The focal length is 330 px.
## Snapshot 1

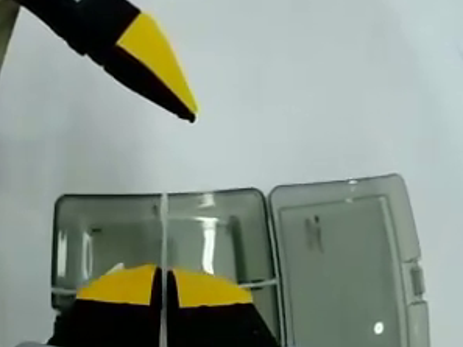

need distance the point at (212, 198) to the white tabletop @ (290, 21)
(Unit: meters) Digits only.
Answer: 0.225
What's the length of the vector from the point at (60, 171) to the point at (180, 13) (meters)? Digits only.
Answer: 0.189
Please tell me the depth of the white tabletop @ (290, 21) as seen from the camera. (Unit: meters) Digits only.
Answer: 0.312
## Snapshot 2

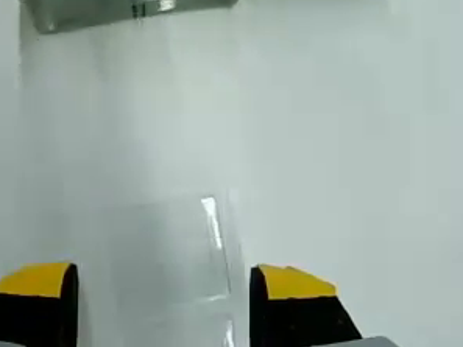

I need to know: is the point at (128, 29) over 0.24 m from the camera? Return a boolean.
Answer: False
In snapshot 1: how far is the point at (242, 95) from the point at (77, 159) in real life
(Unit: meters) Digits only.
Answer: 0.140
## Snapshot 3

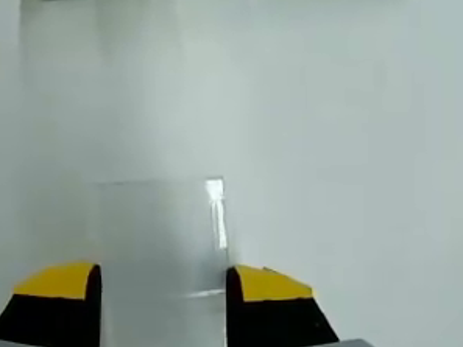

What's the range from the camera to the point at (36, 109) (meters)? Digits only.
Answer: 0.122
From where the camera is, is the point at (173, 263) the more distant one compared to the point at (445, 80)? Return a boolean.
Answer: False
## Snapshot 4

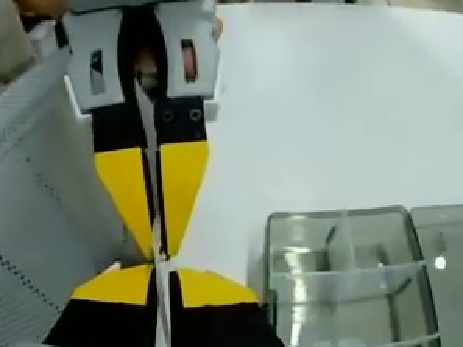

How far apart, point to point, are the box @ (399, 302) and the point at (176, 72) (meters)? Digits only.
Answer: 0.234
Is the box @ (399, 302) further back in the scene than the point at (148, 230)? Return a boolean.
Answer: True
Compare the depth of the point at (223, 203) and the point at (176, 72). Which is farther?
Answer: point at (223, 203)
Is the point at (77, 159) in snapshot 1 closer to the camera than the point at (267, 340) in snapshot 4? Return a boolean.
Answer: False
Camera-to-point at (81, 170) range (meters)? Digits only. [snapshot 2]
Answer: 0.138
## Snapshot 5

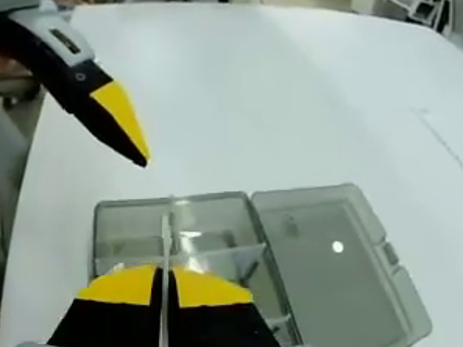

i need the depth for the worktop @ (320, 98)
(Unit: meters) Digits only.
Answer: 0.471
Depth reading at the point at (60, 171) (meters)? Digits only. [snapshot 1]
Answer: 0.211
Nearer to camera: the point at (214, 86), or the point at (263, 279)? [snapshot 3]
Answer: point at (263, 279)
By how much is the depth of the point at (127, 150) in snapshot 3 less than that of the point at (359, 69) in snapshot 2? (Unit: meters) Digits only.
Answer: 0.050
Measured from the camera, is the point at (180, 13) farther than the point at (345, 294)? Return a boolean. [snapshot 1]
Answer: True
